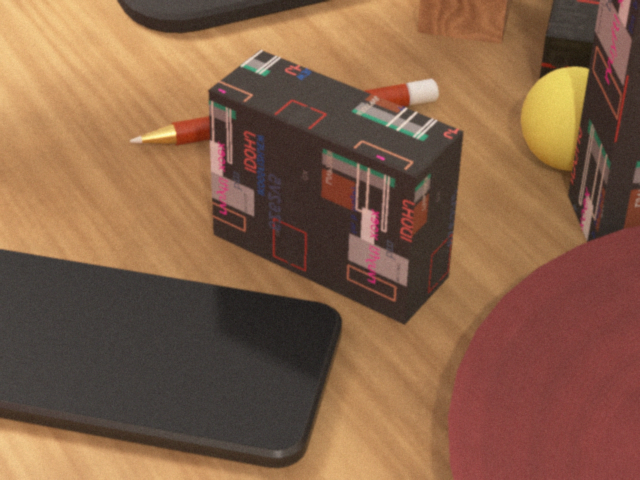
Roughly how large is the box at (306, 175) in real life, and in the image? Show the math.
True span ≈ 9.1 cm
Edges: (210, 137), (452, 235)
Apparent span = √((452 − 210)² + (235 − 137)²) = 261 px
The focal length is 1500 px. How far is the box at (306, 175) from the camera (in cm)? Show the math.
Distance from the camera = focal length × true span / apparent span = 1500 × 9.1 / 261 = 52.3 cm
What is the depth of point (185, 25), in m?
0.649
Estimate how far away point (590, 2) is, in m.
0.624
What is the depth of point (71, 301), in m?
0.511
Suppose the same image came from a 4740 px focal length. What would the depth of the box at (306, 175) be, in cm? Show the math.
Distance from the camera = focal length × true span / apparent span = 4740 × 9.1 / 261 = 165.3 cm
